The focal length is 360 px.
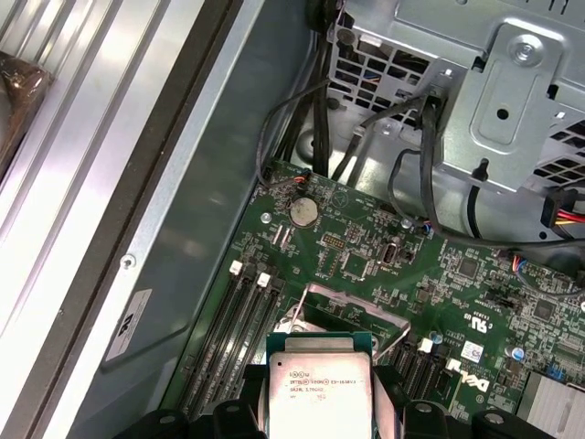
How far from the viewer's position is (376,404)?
0.141m

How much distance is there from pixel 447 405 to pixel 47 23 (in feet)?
1.434

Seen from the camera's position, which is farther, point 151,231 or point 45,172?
point 45,172

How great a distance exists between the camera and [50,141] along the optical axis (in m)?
0.297

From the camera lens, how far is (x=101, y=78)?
30.0cm

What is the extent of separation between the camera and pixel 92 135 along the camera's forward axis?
0.971 feet

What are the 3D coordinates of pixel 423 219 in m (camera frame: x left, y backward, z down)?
(-0.095, -0.259, -0.004)

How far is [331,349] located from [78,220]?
0.774 feet

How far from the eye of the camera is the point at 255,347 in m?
0.252

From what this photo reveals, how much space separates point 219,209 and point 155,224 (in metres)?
0.098

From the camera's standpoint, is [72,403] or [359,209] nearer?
[72,403]

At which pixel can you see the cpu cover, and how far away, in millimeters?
(355, 301), 255 millimeters

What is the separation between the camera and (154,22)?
0.302 metres

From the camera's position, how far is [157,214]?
114 mm

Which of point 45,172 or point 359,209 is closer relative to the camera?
point 359,209

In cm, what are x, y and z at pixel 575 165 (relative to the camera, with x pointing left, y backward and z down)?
(-18.5, -23.3, -3.8)

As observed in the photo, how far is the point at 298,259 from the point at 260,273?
0.093 feet

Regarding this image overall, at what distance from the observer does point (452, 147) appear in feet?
0.594
